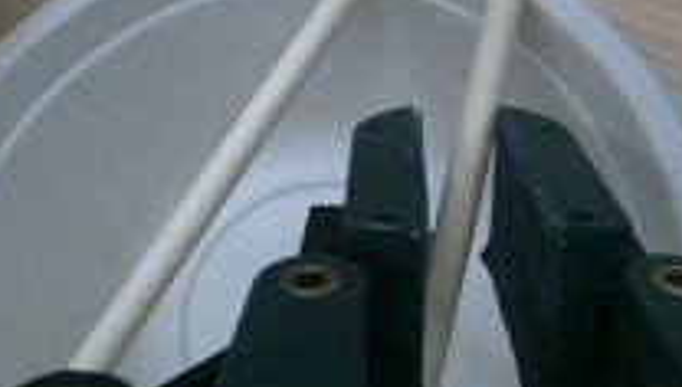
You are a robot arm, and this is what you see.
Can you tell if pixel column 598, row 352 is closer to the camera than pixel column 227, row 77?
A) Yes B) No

A) Yes

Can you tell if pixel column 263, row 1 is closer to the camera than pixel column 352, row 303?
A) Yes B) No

B) No

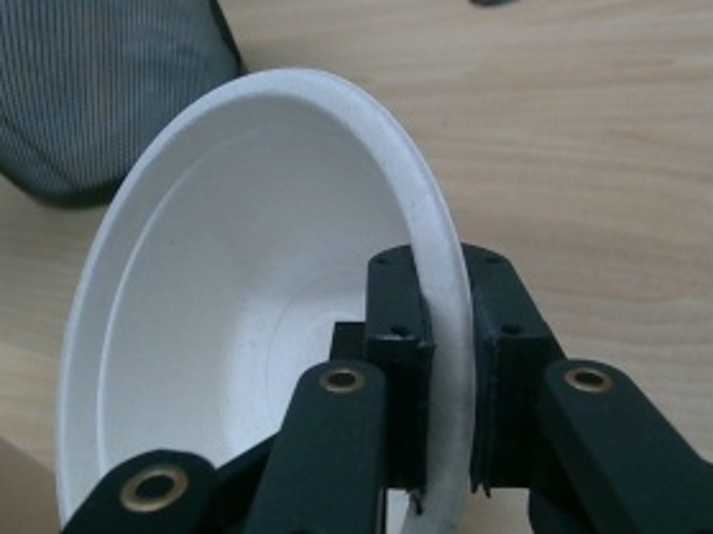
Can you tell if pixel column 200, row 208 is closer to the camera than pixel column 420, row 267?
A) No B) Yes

A) No

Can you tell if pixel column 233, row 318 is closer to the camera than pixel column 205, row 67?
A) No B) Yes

B) Yes

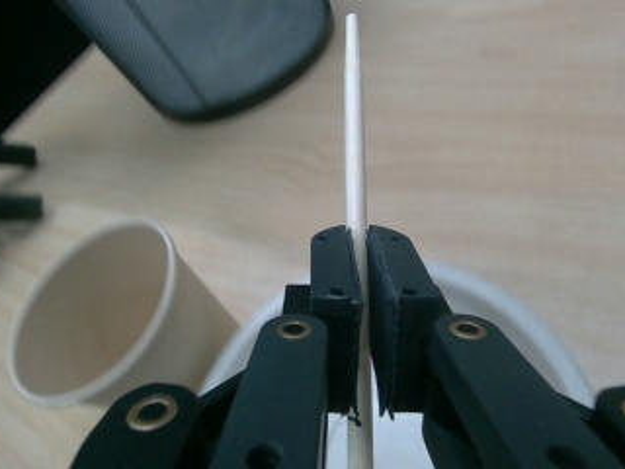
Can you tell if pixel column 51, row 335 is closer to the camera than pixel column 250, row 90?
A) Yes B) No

A) Yes

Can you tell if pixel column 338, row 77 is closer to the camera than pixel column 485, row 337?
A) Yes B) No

B) No

